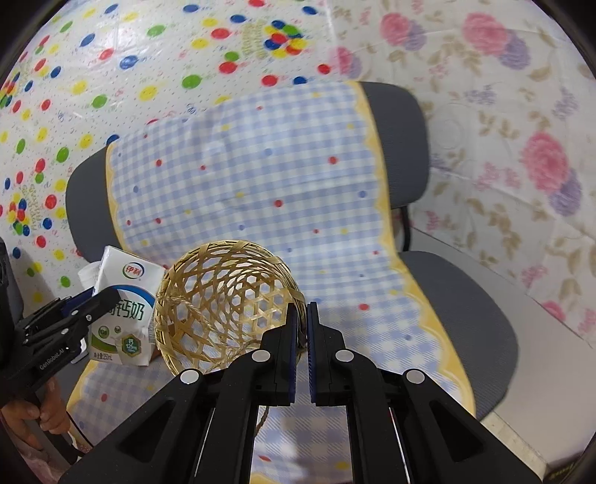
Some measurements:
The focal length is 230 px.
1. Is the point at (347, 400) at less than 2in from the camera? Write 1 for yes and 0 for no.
0
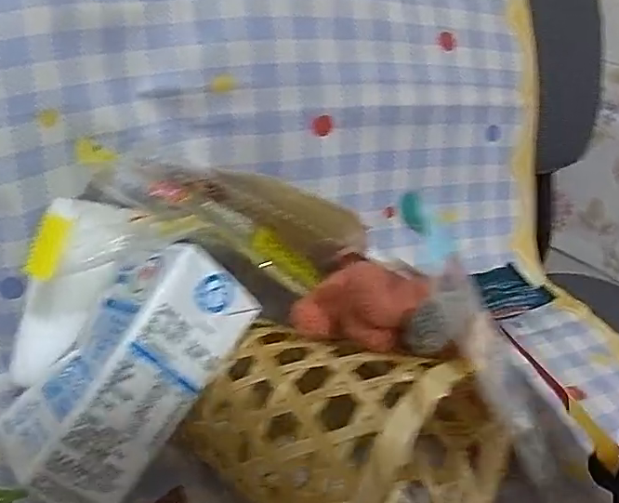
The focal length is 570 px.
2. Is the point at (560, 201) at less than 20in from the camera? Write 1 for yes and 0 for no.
0
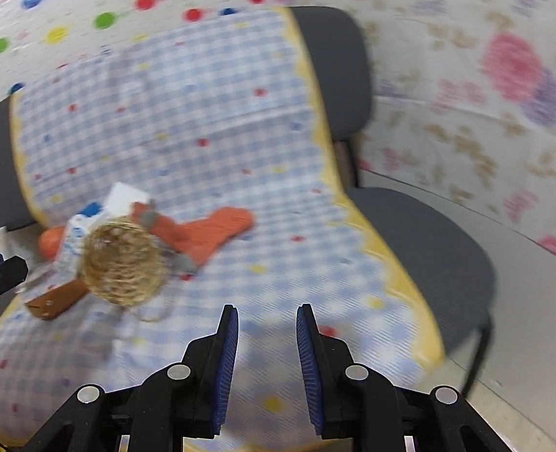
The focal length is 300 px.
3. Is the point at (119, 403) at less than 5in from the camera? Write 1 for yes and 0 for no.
1
